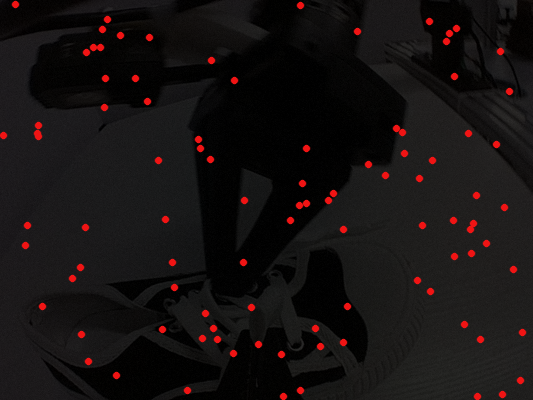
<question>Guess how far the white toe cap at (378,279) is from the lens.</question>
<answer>14 cm</answer>
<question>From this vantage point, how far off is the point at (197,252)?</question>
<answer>25 cm</answer>
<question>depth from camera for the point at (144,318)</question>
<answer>16 cm</answer>
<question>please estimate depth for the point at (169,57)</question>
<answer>11 cm</answer>
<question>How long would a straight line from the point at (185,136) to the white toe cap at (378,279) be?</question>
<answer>38 cm</answer>
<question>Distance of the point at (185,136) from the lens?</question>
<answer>45 cm</answer>
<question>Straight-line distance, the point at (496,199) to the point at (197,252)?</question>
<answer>28 cm</answer>
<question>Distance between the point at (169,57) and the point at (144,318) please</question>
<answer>15 cm</answer>
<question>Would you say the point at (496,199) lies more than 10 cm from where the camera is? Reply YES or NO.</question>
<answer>YES</answer>
